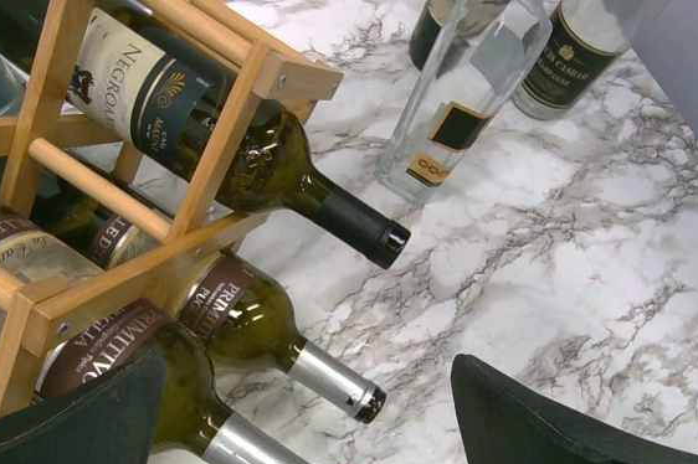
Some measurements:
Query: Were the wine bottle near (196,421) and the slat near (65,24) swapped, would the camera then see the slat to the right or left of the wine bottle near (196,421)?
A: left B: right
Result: B
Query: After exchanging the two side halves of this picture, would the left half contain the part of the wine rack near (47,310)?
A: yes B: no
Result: B
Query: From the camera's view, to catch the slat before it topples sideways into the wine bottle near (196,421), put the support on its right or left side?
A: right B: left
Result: A
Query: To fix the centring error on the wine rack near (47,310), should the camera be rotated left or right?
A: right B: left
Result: B
